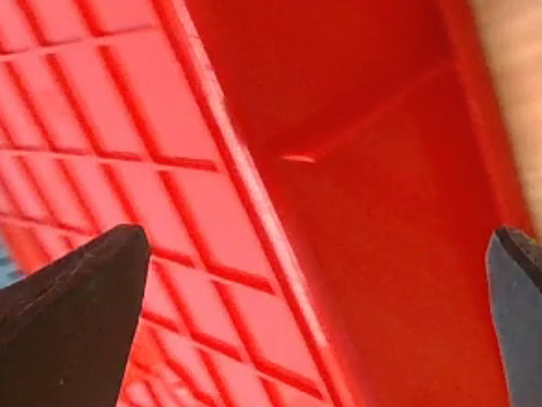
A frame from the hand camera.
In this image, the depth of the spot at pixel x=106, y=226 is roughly 0.277m.
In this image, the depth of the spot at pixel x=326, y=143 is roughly 0.173m.
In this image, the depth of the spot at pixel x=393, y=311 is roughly 0.199m.
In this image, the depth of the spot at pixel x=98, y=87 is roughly 0.215m.
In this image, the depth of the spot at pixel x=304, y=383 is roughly 0.218m.
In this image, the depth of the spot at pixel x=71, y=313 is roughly 0.114m.
